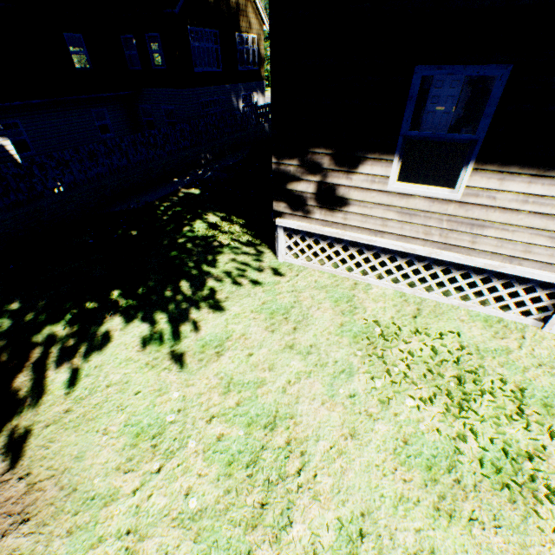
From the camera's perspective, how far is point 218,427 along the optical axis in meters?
3.47

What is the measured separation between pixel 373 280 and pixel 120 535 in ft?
17.0

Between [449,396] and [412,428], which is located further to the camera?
[449,396]

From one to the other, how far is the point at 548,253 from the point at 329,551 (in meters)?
4.72

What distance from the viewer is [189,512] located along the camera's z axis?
111 inches

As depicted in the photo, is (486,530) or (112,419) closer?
(486,530)

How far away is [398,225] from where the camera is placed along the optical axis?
475 cm

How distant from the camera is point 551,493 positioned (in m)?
2.90

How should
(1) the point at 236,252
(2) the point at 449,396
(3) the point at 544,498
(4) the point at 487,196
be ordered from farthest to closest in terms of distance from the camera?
(1) the point at 236,252 > (4) the point at 487,196 > (2) the point at 449,396 > (3) the point at 544,498

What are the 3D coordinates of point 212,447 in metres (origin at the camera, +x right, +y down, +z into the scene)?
(-0.78, 2.02, 3.30)

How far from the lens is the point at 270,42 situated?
4.08 metres

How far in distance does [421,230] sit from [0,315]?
25.2ft

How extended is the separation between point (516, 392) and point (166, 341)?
518 cm

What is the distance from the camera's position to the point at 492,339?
14.8ft

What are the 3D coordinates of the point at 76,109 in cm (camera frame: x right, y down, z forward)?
(-1168, -976, 1614)

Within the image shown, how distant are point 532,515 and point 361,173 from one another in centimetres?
460

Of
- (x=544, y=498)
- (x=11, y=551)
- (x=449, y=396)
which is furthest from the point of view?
(x=449, y=396)

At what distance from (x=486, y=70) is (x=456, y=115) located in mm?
10155

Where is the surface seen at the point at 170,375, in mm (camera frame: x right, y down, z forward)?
(-1574, 1434, 4078)

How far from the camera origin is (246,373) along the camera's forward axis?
4086 millimetres

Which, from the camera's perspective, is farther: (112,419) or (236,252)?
(236,252)

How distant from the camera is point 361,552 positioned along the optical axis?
257 cm

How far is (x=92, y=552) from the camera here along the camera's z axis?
2.59 meters
